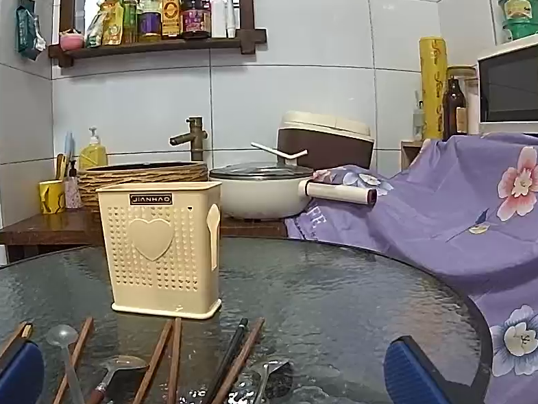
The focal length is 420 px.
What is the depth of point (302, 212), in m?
1.077
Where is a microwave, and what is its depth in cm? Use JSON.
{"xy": [529, 78], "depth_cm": 76.4}
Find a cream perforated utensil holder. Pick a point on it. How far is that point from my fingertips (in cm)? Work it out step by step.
Where the fingertips would meet: pixel (214, 333), depth ≈ 12.9 cm
Cream perforated utensil holder: pixel (160, 227), depth ≈ 48.3 cm
Ahead = object depth − fingertip depth = 48.3 − 12.9 = 35.4 cm
Right of the fingertips ≈ -5.9 cm
Down from the fingertips ≈ -2.5 cm
Total distance = √(ahead² + right² + down²) = √(35.4² + (-5.9)² + (-2.5)²) = 36.0 cm
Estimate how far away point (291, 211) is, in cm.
106.3
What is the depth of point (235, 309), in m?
0.528
